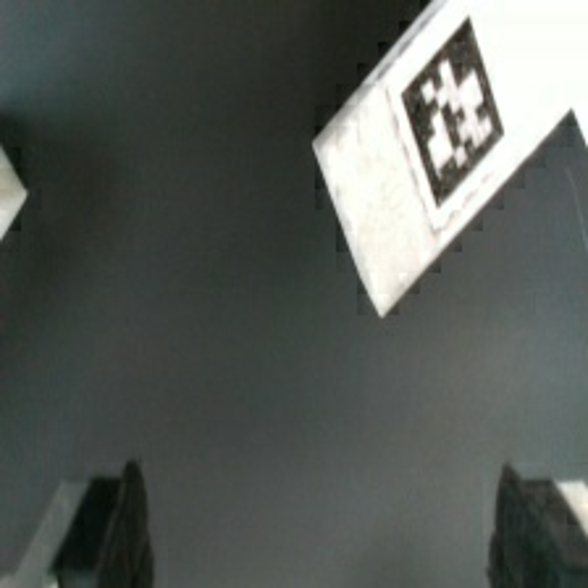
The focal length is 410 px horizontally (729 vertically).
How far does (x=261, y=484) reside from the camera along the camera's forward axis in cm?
14.6

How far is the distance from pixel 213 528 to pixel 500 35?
0.124m

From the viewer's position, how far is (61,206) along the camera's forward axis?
0.133 m

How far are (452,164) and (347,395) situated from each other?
58mm

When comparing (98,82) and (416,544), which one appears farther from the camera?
(416,544)

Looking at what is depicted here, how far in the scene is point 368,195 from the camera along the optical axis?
0.105 metres

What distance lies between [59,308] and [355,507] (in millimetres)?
108

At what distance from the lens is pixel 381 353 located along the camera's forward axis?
142 mm

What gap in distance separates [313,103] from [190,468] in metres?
0.082

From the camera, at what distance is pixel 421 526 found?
15.0 centimetres

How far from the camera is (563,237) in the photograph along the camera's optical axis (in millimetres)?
139

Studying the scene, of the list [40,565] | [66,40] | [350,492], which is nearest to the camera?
[40,565]

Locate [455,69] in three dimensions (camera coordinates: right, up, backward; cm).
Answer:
(3.9, 3.1, -10.3)

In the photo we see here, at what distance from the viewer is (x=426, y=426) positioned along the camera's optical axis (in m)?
0.146

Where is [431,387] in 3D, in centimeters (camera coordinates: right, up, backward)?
(4.6, -1.9, -14.4)

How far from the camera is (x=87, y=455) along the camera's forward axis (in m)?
0.143

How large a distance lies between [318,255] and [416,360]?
0.040m

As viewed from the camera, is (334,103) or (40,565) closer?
(40,565)

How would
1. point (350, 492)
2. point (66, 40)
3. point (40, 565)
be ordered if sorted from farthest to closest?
point (350, 492) > point (66, 40) > point (40, 565)

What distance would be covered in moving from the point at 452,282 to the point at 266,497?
7.7 centimetres

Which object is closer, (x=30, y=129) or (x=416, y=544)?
(x=30, y=129)

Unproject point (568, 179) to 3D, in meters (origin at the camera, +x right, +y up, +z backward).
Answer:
(0.089, 0.020, -0.137)

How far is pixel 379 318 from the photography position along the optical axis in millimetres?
141
